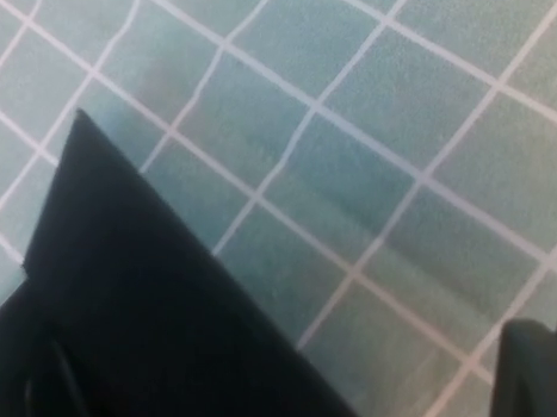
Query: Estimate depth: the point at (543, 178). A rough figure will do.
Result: Approximately 26 cm
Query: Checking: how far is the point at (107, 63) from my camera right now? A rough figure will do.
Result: Approximately 34 cm
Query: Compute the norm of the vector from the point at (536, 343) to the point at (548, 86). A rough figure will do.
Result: Approximately 19 cm
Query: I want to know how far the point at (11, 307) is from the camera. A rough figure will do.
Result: Approximately 26 cm
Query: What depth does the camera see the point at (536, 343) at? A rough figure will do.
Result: Approximately 10 cm
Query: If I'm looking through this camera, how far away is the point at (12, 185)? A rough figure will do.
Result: Approximately 34 cm
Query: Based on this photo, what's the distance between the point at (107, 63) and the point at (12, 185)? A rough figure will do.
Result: Approximately 7 cm
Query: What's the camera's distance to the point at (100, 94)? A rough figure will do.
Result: Approximately 34 cm
